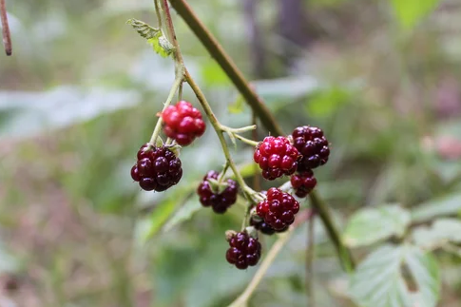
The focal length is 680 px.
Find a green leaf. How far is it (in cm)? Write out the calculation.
Location: (393, 281)
Opposite edges: (350, 284), (439, 277)
Apparent span = sqrt((439 - 350)^2 + (284 - 277)^2) = 89 px
Physical span ≈ 3.2 cm
Depth = focal length * physical span / apparent span = 680 * 3.2 / 89 = 24.4 cm
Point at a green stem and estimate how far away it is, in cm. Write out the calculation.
Location: (166, 105)
Opposite edges: (150, 143), (182, 69)
Apparent span = sqrt((182 - 150)^2 + (143 - 69)^2) = 81 px
Physical span ≈ 2.1 cm
Depth = focal length * physical span / apparent span = 680 * 2.1 / 81 = 17.6 cm
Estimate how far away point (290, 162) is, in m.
0.174
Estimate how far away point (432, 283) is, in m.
0.242
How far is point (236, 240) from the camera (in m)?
0.193
